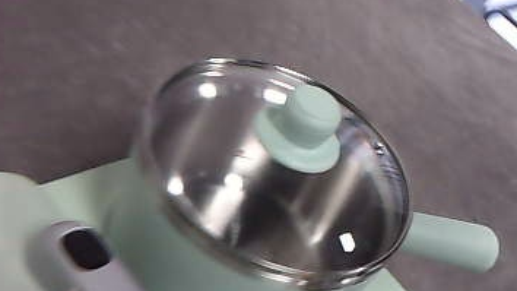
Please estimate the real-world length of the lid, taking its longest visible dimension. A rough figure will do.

About 151 millimetres.

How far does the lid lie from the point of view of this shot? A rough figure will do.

About 345 millimetres.

